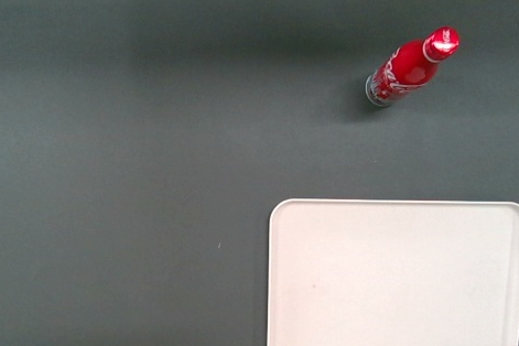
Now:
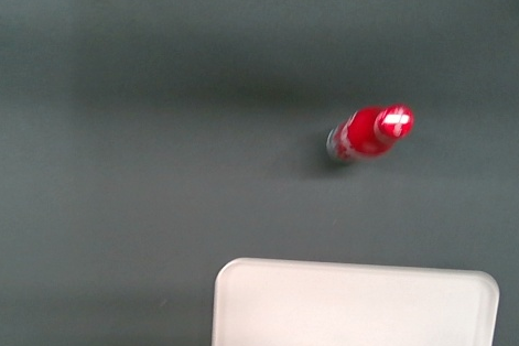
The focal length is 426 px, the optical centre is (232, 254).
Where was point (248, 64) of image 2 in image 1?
[291, 20]
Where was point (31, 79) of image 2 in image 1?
[93, 43]
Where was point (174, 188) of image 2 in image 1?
[227, 137]
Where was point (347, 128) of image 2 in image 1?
[391, 62]
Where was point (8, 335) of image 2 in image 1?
[76, 283]
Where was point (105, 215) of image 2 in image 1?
[164, 165]
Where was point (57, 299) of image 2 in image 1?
[121, 246]
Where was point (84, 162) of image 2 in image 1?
[143, 117]
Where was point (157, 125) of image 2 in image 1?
[209, 79]
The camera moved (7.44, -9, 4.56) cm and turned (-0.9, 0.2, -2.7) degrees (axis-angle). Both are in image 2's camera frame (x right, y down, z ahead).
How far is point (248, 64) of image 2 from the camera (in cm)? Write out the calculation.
Match in image 1: (291, 20)
Lens distortion: small
With the camera's turn undone = (291, 20) rotated by (0.9, -0.2, 2.7) degrees = (301, 14)
Shift in x = 301 - 248 = 53 px
Pixels from centre = 301 - 232 = 69 px
Depth = (focal length · move right - pixels from centre · move ahead) / shift = (426 · 7.44 - 69 · 4.56) / 53 = (3169.44 - 314.64) / 53 = 2854.8 / 53 = 53.9 cm
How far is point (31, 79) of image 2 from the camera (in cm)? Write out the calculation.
Match in image 1: (93, 43)
Lens distortion: small
With the camera's turn undone = (93, 43) rotated by (0.9, -0.2, 2.7) degrees = (101, 28)
Shift in x = 101 - 31 = 70 px
Pixels from centre = 101 - 232 = -131 px
Depth = (focal length · move right - pixels from centre · move ahead) / shift = (426 · 7.44 - (-131) · 4.56) / 70 = (3169.44 - (-597.36)) / 70 = 3766.8 / 70 = 53.8 cm
